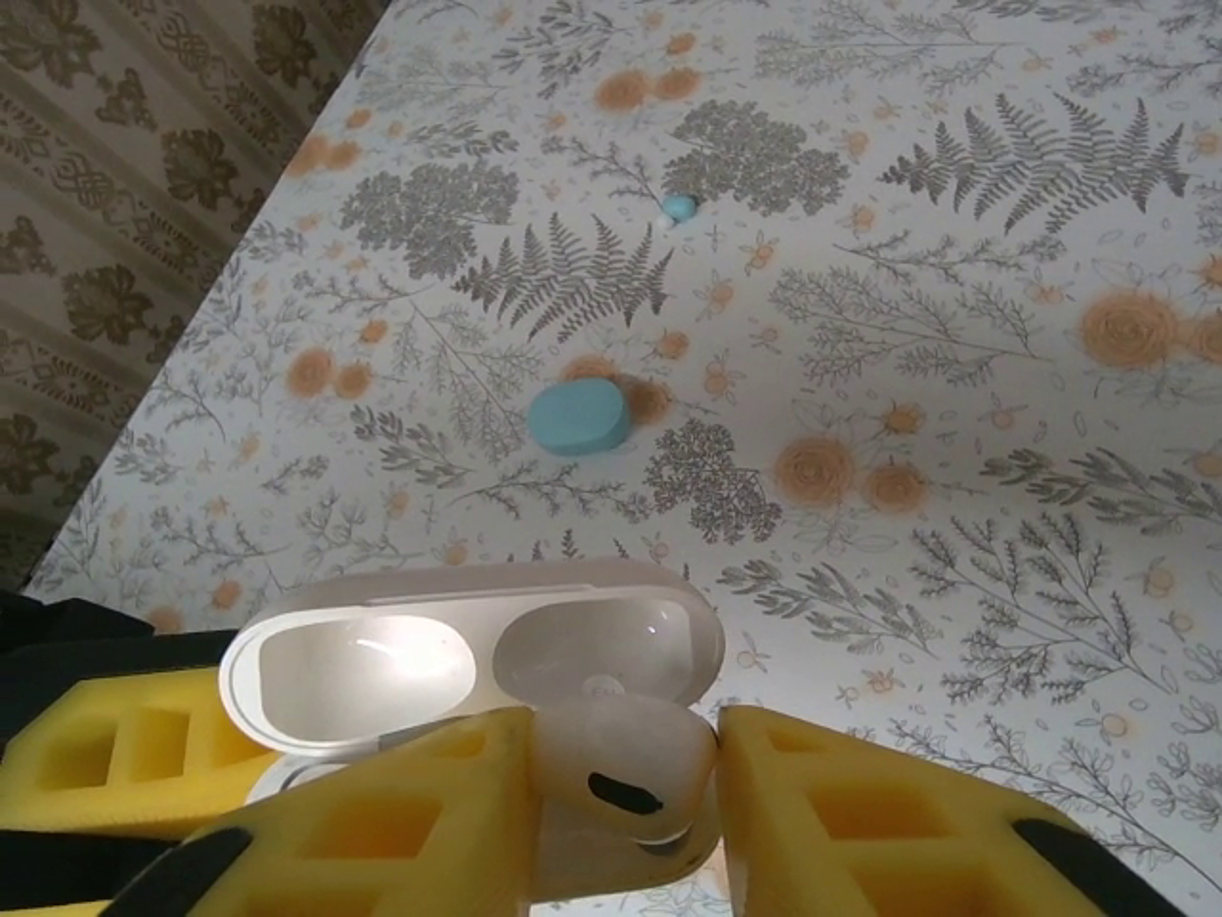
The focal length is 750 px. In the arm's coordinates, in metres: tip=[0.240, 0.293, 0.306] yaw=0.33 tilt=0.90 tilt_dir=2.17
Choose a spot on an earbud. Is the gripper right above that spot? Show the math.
Earbud: pixel (625, 759)
Where the gripper would land: (626, 742)
Gap right in the image ≈ 0.003 m
Gap up in the image ≈ -0.002 m
Image right, in the arm's axes = (cos(yaw), sin(yaw)) = (cos(0.33), sin(0.33)) = (0.946, 0.324)
Image up, in the arm's axes = (-sin(yaw), cos(yaw)) = (-0.324, 0.946)
Move = gap right × image right + gap up × image up = 0.003 × (0.946, 0.324) + (-0.002) × (-0.324, 0.946) = (0.003, -0.001) m
New position = tip + move = (0.240, 0.293) + (0.003, -0.001) = (0.243, 0.292) m
Distance to move = √(0.003² + (-0.001)²) = 0.003 m
Lined up (within 0.02 m)? 0.003 < 0.02, so yes
